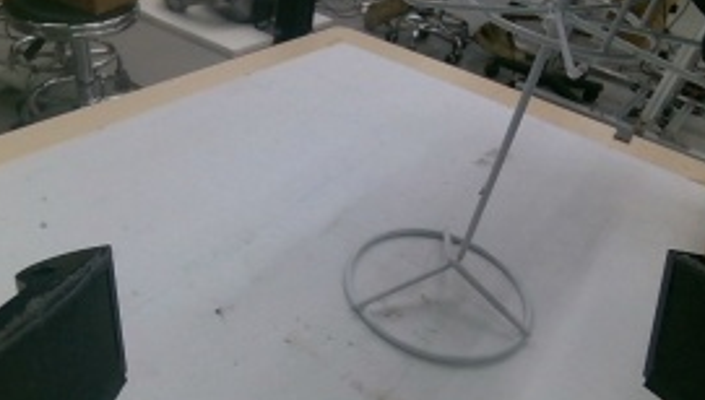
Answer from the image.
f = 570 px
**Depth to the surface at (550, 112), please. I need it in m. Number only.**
0.733

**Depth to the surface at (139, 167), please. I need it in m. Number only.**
0.482

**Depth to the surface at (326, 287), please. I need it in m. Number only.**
0.398

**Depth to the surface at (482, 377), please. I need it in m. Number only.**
0.353

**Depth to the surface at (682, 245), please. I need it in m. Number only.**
0.526

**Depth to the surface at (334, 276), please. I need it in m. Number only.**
0.408

